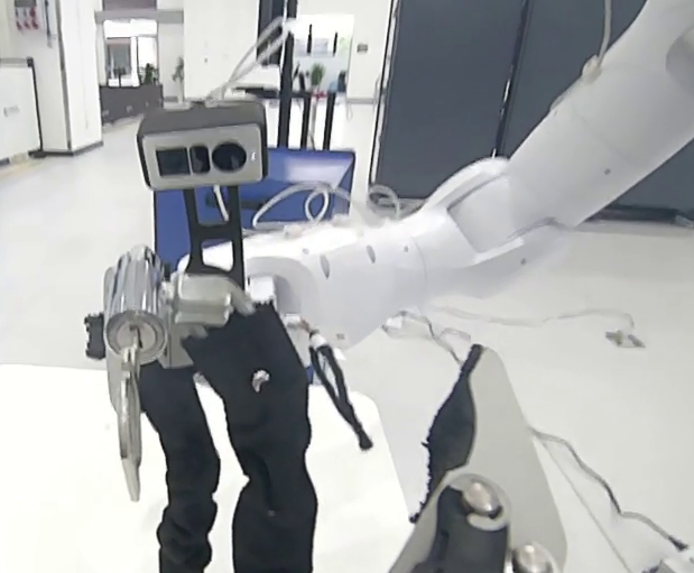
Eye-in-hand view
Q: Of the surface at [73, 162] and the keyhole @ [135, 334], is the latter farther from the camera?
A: No.
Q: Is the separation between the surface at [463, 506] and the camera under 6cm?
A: No.
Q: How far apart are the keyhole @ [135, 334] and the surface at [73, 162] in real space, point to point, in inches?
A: 238.4
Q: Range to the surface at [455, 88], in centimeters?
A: 380.5
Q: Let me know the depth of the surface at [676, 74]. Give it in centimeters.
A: 42.3
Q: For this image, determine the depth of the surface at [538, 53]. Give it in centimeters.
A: 375.1
